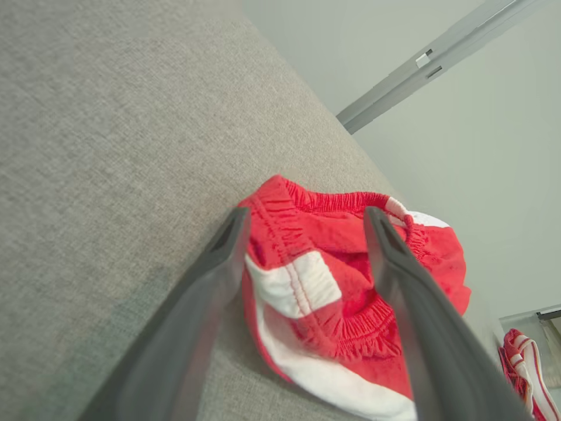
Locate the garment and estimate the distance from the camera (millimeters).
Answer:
(327, 292), 120 millimeters

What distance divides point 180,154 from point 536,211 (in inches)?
37.49

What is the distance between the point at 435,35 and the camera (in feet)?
1.731

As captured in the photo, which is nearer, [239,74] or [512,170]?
[239,74]

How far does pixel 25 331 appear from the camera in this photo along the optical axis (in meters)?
0.099

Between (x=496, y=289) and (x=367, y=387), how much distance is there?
1095mm

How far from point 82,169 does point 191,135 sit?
64mm

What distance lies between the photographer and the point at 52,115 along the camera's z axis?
12.7 centimetres

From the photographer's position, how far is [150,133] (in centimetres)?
15.6

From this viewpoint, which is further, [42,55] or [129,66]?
[129,66]

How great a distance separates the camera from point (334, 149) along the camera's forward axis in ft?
1.008

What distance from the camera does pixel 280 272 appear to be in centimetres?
12.0

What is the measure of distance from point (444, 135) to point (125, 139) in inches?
28.45

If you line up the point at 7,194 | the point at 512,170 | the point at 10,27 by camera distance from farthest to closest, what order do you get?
the point at 512,170, the point at 10,27, the point at 7,194

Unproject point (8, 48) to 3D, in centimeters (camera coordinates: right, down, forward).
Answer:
(-12.2, -7.3, 12.5)

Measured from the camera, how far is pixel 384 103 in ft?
2.129

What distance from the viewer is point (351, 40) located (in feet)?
1.892

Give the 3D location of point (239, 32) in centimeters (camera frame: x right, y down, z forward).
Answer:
(-4.1, -17.9, 27.9)
